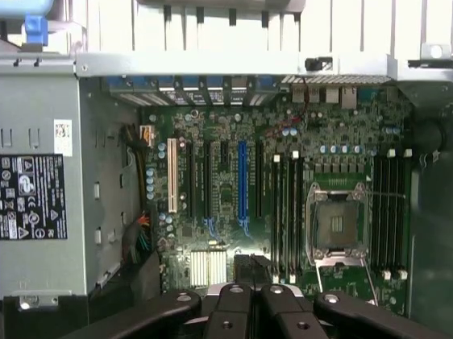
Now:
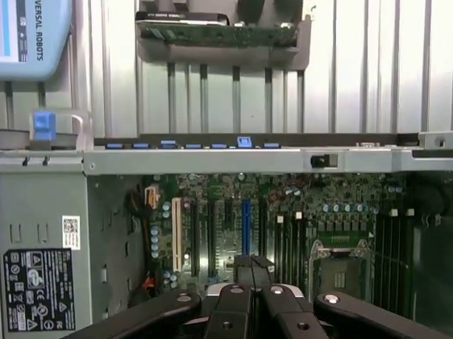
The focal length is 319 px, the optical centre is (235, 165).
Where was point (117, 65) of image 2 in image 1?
[113, 9]
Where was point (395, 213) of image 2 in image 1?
[392, 154]
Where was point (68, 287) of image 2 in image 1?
[60, 194]
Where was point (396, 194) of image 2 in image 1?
[394, 136]
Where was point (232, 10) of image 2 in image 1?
out of view
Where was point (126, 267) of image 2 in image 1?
[121, 199]
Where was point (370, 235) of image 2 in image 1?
[367, 178]
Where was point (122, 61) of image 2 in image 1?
[118, 4]
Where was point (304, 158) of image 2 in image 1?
[298, 61]
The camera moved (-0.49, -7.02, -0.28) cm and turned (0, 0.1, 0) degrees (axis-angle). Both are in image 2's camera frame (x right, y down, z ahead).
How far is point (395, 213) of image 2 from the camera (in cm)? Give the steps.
Match in image 1: (392, 154)
Lens distortion: small
Corrected for the turn = (392, 154) rotated by (0, -0.1, 0) degrees = (391, 154)
Disparity in y = 154 - 213 = -59 px
Pixels from centre = 154 - 165 = -11 px
Depth = (focal length * move down - pixels from centre * move ahead) / disparity = (319 * (-7.02) - (-11) * (-0.28)) / (-59) = (-2239.38 - 3.08) / (-59) = -2242.46 / (-59) = 38.0 cm
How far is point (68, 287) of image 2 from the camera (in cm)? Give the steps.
Match in image 1: (60, 194)
Lens distortion: small
Corrected for the turn = (60, 194) rotated by (0, -0.1, 0) degrees = (59, 194)
Disparity in y = 194 - 287 = -93 px
Pixels from centre = 194 - 165 = 29 px
Depth = (focal length * move down - pixels from centre * move ahead) / disparity = (319 * (-7.02) - 29 * (-0.28)) / (-93) = (-2239.38 - (-8.12)) / (-93) = -2231.26 / (-93) = 24.0 cm
